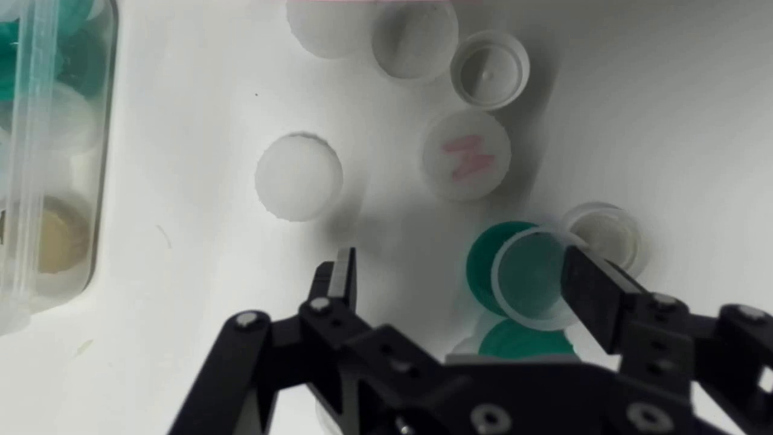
How far away does the loose white cap at (299, 177) sit from the point where this was shot?
Approximately 0.188 m

Report the depth value at the green cap at (482, 266).
Approximately 0.178 m

Looking at the picture, what's the actual width of the loose white cap at (299, 177)?
Approximately 0.040 m

